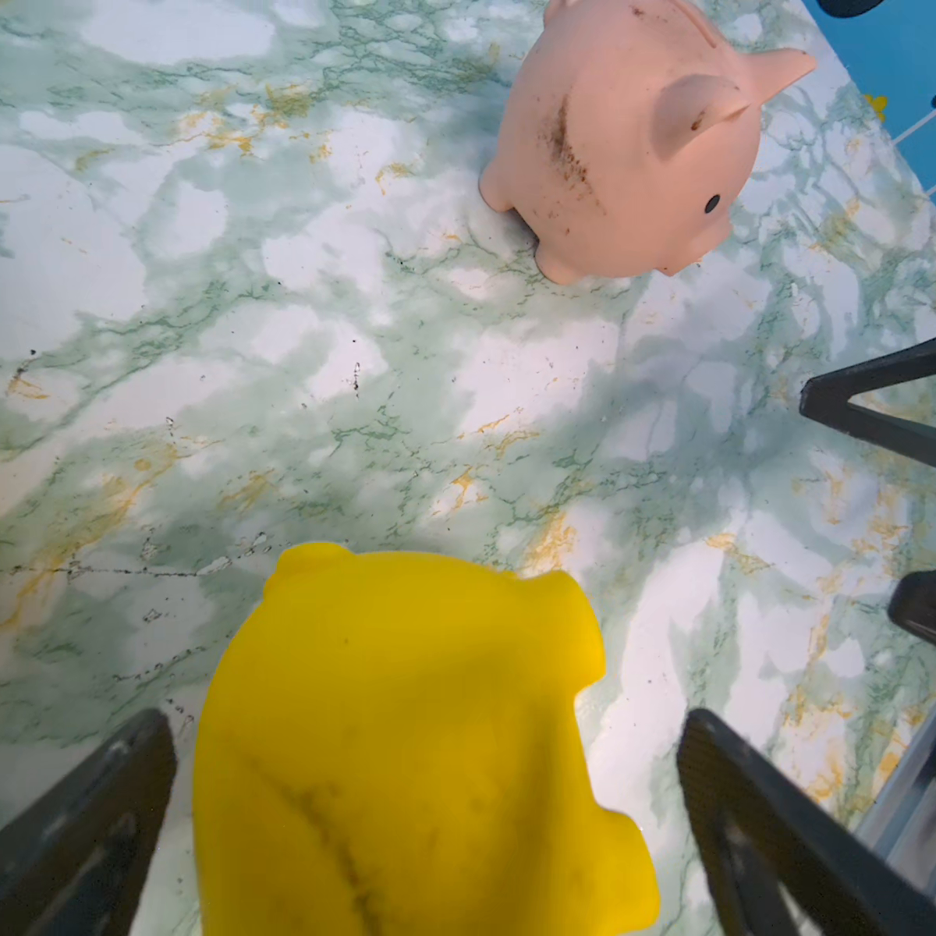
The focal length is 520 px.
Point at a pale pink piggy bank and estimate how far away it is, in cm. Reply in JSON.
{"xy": [627, 150], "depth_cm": 20.8}
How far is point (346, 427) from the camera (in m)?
0.22
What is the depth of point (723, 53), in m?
0.20
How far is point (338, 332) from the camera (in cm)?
23.0
